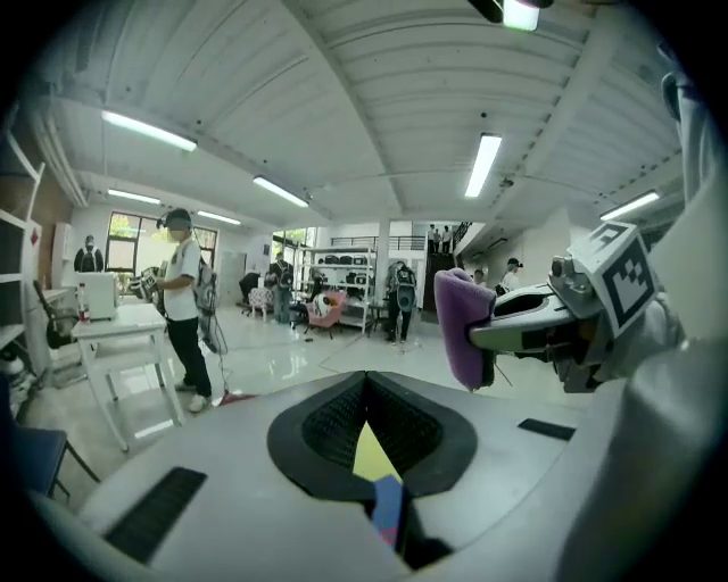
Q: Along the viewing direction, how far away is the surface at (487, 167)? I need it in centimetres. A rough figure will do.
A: 156
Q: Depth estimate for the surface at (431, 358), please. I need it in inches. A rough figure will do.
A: 103
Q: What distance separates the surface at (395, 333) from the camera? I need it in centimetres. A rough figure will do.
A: 347
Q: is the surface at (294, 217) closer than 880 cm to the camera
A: yes
